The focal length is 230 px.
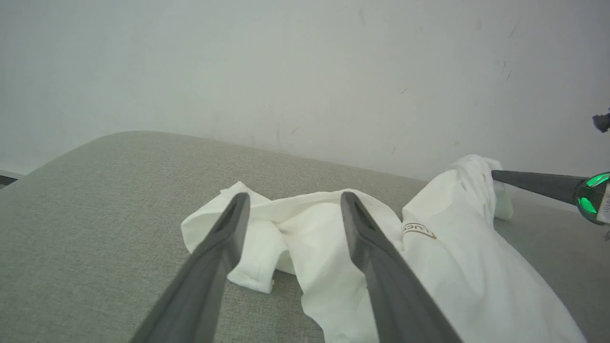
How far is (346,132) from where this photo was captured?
0.523m

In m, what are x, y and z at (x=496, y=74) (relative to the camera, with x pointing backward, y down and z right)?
(-0.432, -0.176, 0.364)

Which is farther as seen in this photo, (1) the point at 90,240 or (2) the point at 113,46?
(2) the point at 113,46

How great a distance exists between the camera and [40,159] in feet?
2.140

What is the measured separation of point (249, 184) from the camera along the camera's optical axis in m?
0.295

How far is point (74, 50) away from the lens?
481mm

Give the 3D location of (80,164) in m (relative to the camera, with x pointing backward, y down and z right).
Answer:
(-0.296, -0.003, -0.289)

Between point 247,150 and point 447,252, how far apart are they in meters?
0.309

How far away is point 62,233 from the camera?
19.8 centimetres

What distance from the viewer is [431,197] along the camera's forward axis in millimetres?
277

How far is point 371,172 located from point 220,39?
376 mm

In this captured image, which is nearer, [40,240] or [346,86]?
[40,240]

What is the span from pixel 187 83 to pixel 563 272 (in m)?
0.668

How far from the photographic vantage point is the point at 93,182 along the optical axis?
0.870 feet

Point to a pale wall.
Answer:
(305,72)

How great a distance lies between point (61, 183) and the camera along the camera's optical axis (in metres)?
0.258

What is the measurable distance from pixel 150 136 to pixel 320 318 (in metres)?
0.394

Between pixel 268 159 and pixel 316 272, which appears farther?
pixel 268 159
